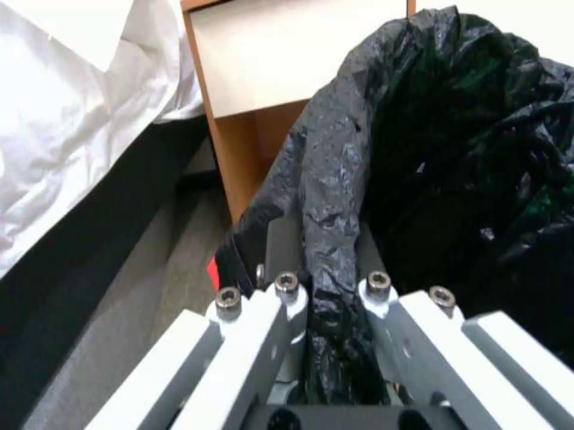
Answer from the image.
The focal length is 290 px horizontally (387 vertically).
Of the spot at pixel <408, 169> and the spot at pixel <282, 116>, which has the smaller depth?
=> the spot at pixel <408, 169>
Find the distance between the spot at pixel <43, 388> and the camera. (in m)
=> roughly 0.31 metres
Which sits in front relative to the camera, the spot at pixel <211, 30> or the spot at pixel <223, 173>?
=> the spot at pixel <211, 30>
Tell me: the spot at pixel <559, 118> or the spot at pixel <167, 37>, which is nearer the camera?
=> the spot at pixel <559, 118>
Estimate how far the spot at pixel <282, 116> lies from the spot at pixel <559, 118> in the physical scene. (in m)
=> roughly 0.77 metres
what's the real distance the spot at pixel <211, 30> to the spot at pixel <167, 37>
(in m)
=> roughly 0.14 metres
